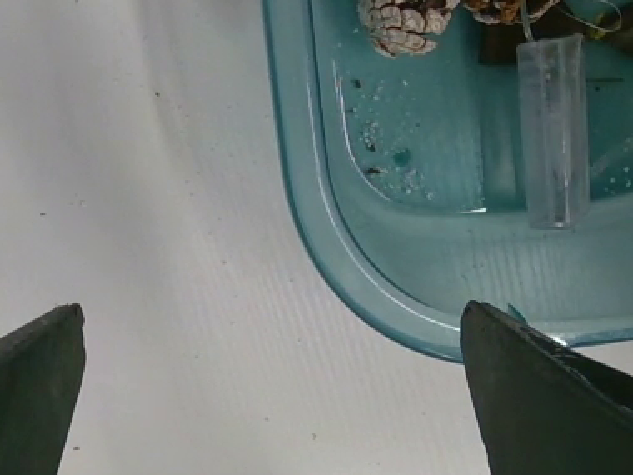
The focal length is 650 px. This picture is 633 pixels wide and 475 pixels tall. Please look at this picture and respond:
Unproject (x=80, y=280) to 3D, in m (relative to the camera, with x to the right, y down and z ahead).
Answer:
(-0.103, 0.019, 0.279)

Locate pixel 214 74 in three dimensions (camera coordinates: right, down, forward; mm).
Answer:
(-43, -68, 269)

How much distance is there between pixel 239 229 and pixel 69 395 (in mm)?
155

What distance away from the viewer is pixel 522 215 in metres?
0.30

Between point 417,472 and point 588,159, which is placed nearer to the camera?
point 588,159

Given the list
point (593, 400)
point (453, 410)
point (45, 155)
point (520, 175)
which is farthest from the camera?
point (453, 410)

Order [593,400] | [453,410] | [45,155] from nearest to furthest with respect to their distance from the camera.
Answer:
[593,400], [45,155], [453,410]

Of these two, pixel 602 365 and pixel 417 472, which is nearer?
pixel 602 365

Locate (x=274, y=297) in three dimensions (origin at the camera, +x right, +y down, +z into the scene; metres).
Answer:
(-0.020, 0.027, 0.295)

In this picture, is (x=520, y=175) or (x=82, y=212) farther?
(x=520, y=175)

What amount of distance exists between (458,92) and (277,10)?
0.411 feet

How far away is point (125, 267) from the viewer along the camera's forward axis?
281 mm

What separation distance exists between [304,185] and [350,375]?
13.8cm

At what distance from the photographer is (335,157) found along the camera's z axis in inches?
11.19

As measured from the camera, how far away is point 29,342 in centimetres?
11.5

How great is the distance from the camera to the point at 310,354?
0.998 feet

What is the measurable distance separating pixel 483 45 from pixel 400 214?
79 mm

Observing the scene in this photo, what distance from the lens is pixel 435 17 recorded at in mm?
243

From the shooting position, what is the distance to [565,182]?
0.27 meters

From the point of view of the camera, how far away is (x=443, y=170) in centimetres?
29.4

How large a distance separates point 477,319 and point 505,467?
0.101 feet

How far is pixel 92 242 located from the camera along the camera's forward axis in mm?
276

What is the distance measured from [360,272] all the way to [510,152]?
125mm
